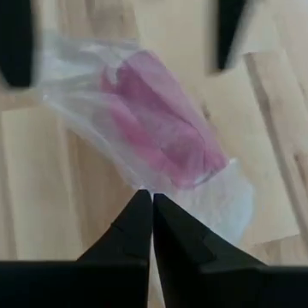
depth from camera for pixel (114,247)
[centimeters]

About 6.2cm.

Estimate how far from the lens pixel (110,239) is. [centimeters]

About 6.6cm.

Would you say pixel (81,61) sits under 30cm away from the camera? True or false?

True.

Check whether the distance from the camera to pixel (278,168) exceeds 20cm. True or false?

True.

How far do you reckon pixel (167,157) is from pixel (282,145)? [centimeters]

About 10.3cm.

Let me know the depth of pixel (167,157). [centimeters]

About 23.0cm.

